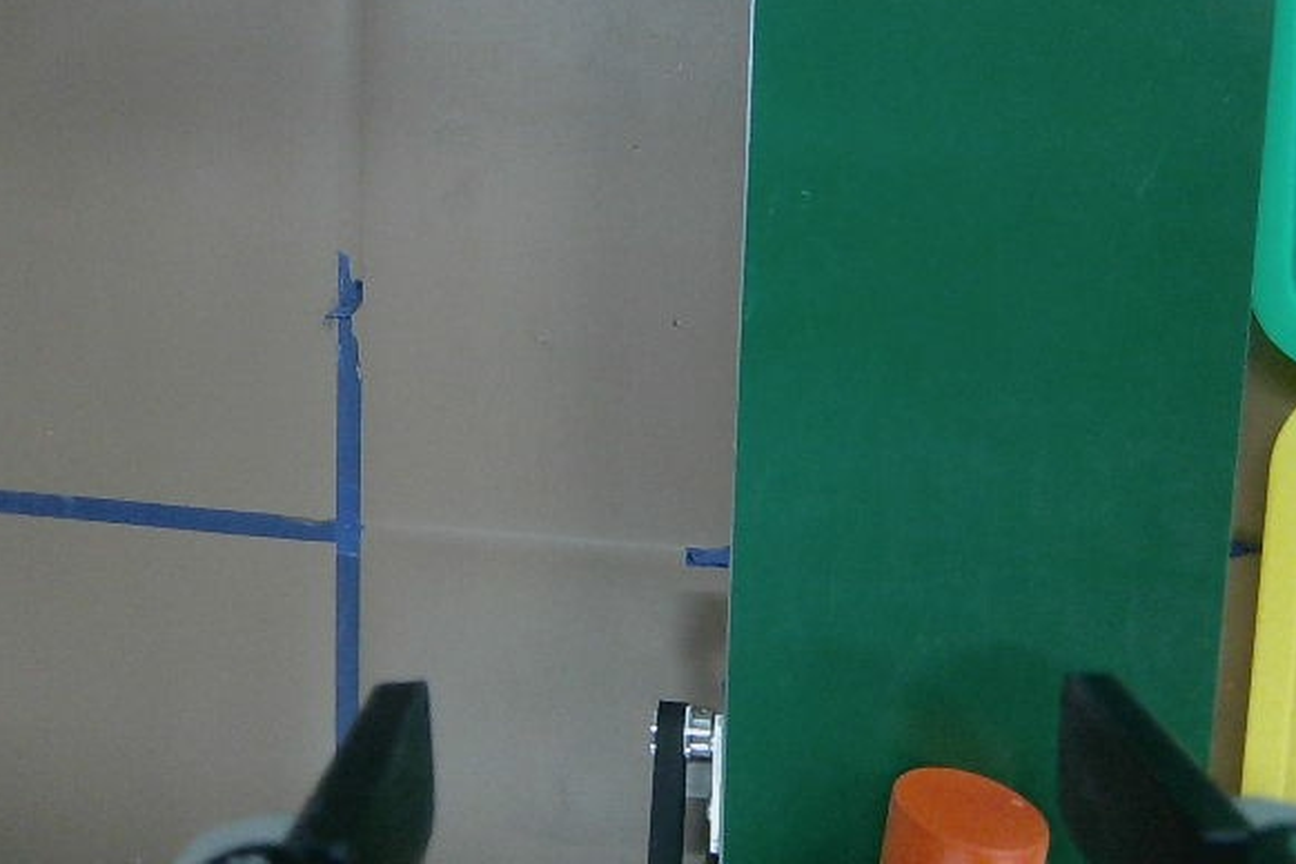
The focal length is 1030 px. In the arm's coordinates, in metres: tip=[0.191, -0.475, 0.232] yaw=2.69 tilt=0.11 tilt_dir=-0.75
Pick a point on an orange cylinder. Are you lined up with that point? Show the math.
Orange cylinder: pixel (949, 818)
Spot straight below the gripper: (761, 485)
Error right in the image ≈ 0.053 m
Error up in the image ≈ -0.094 m
Image right, in the arm's axes = (cos(yaw), sin(yaw)) = (cos(2.69), sin(2.69)) = (-0.900, 0.436)
Image up, in the arm's axes = (-sin(yaw), cos(yaw)) = (-0.436, -0.900)
Move = error right · image right + error up · image up = 0.053 · (-0.900, 0.436) + (-0.094) · (-0.436, -0.900) = (-0.007, 0.108) m
New position = tip + move = (0.191, -0.475) + (-0.007, 0.108) = (0.184, -0.367) m
Distance to move = √((-0.007)² + 0.108²) = 0.108 m
Lined up (within 0.02 m)? 0.108 ≥ 0.02, so no
